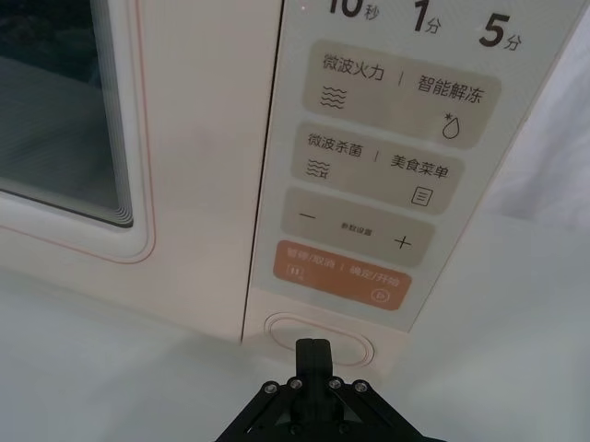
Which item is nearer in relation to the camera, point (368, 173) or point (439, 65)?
point (439, 65)

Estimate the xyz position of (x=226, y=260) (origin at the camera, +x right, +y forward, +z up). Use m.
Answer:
(-0.034, 0.173, -0.016)

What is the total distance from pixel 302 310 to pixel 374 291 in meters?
0.038

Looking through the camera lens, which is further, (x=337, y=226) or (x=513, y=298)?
(x=513, y=298)

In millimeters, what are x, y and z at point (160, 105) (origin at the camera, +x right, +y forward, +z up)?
(-52, 138, 46)

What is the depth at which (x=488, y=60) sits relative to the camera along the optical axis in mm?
103

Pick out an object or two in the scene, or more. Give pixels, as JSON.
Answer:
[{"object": "button", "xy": [319, 333]}]

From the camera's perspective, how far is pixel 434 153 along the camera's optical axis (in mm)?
121

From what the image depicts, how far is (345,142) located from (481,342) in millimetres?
211

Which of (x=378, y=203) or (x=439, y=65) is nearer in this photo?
(x=439, y=65)

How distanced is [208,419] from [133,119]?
0.150m

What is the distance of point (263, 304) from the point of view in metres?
0.182

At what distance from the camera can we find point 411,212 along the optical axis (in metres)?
0.135

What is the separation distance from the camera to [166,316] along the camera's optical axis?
211 millimetres

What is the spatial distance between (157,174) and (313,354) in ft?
0.337

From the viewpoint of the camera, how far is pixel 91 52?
0.136m

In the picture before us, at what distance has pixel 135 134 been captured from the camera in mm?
150

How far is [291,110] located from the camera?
125 millimetres
